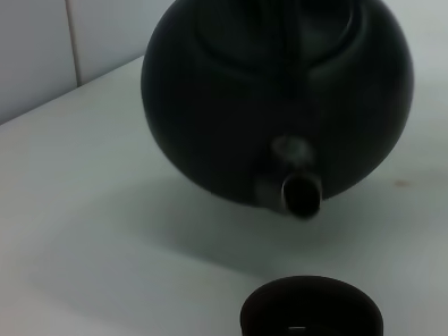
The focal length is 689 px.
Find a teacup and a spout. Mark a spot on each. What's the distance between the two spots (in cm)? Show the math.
Teacup: pixel (312, 335), depth ≈ 27.1 cm
Spout: pixel (302, 193), depth ≈ 26.1 cm
Gap in the image plane ≈ 5.6 cm
Depth gap = 27.1 - 26.1 = 1.0 cm
Total distance = √(gap in the image plane² + depth gap²) = √(5.6² + 1.0²) = 5.7 cm
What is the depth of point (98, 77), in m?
0.59
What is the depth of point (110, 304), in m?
0.31
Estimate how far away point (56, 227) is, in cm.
37.3
